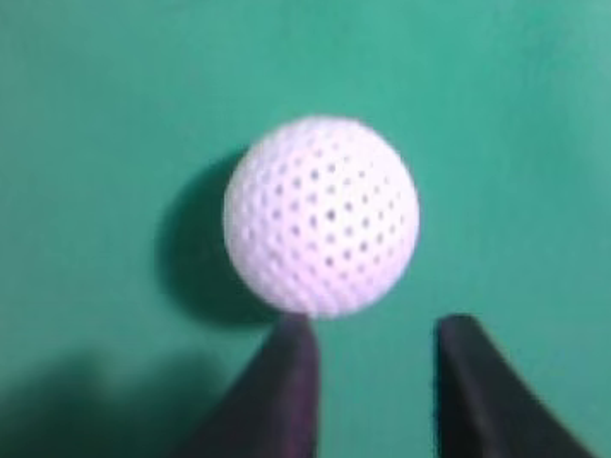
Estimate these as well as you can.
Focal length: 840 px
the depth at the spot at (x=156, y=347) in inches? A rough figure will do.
8 in.
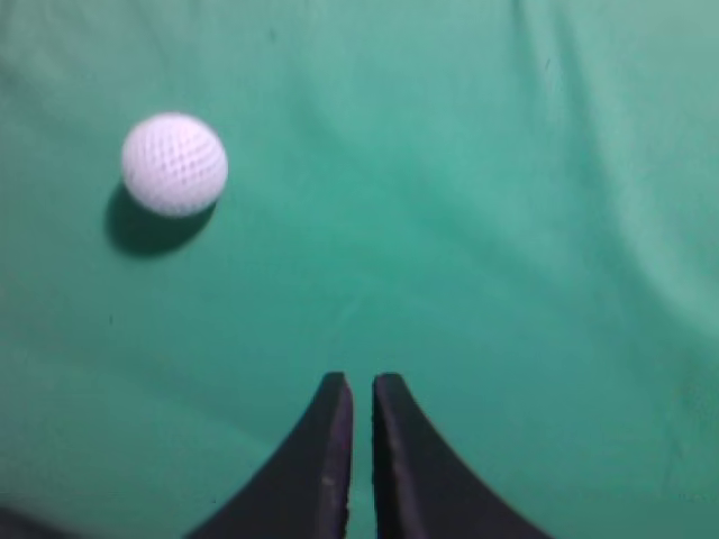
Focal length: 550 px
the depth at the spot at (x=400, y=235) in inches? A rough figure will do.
9 in.
